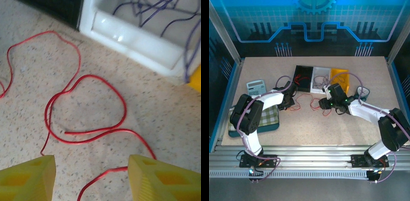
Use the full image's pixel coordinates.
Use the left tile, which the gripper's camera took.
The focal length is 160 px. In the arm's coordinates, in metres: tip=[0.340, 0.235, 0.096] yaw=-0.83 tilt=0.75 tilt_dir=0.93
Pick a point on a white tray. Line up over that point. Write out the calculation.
White tray: pixel (134, 42)
Where the gripper would land: (105, 156)
Error right in the picture ≈ 0.036 m
Error up in the picture ≈ 0.104 m
Picture right, in the arm's axes = (cos(yaw), sin(yaw)) = (cos(-0.83), sin(-0.83)) = (0.675, -0.738)
Picture up, in the arm's axes = (-sin(yaw), cos(yaw)) = (0.738, 0.675)
Move = error right × picture right + error up × picture up = 0.036 × (0.675, -0.738) + 0.104 × (0.738, 0.675) = (0.101, 0.044) m
Target = tip + move = (0.340, 0.235) + (0.101, 0.044) = (0.441, 0.279) m
Distance to move = √(0.101² + 0.044²) = 0.110 m
Lined up before moving (within 0.02 m)? 0.110 ≥ 0.02, so no
